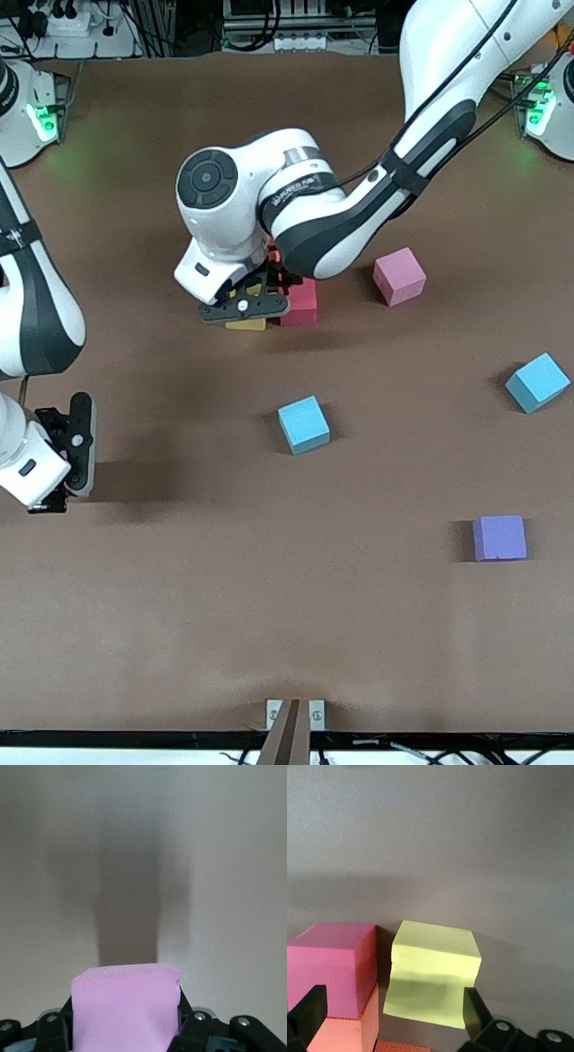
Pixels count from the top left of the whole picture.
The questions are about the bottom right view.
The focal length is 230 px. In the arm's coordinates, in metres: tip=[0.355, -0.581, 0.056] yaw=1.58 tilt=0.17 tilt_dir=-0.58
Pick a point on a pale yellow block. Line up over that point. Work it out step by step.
Pale yellow block: at (432, 971)
Where the gripper would land: (397, 992)
Error right in the picture: about 0.026 m
Error up in the picture: about 0.018 m
Picture right, in the arm's axes = (cos(yaw), sin(yaw)) = (cos(1.58), sin(1.58)) = (-0.009, 1.000)
Picture up, in the arm's axes = (-sin(yaw), cos(yaw)) = (-1.000, -0.009)
Move = error right * picture right + error up * picture up = 0.026 * (-0.009, 1.000) + 0.018 * (-1.000, -0.009) = (-0.018, 0.026) m
Target = tip + move = (0.355, -0.581) + (-0.018, 0.026) = (0.337, -0.555) m
Distance to move = sqrt((-0.018)^2 + 0.026^2) = 0.032 m
Lined up already (within 0.02 m)? 0.032 >= 0.02, so no
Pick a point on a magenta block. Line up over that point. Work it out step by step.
Magenta block: at (331, 965)
Where the gripper would land: (397, 992)
Error right in the picture: about -0.048 m
Error up in the picture: about 0.021 m
Picture right, in the arm's axes = (cos(yaw), sin(yaw)) = (cos(1.58), sin(1.58)) = (-0.009, 1.000)
Picture up, in the arm's axes = (-sin(yaw), cos(yaw)) = (-1.000, -0.009)
Move = error right * picture right + error up * picture up = -0.048 * (-0.009, 1.000) + 0.021 * (-1.000, -0.009) = (-0.021, -0.048) m
Target = tip + move = (0.355, -0.581) + (-0.021, -0.048) = (0.334, -0.629) m
Distance to move = sqrt((-0.021)^2 + (-0.048)^2) = 0.052 m
Lined up already (within 0.02 m)? 0.052 >= 0.02, so no
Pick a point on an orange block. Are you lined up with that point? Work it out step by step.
Orange block: at (345, 1030)
Where the gripper would land: (397, 992)
Error right in the picture: about -0.042 m
Error up in the picture: about -0.036 m
Picture right, in the arm's axes = (cos(yaw), sin(yaw)) = (cos(1.58), sin(1.58)) = (-0.009, 1.000)
Picture up, in the arm's axes = (-sin(yaw), cos(yaw)) = (-1.000, -0.009)
Move = error right * picture right + error up * picture up = -0.042 * (-0.009, 1.000) + (-0.036) * (-1.000, -0.009) = (0.036, -0.042) m
Target = tip + move = (0.355, -0.581) + (0.036, -0.042) = (0.391, -0.623) m
Distance to move = sqrt(0.036^2 + (-0.042)^2) = 0.055 m
Lined up (within 0.02 m)? 0.055 >= 0.02, so no
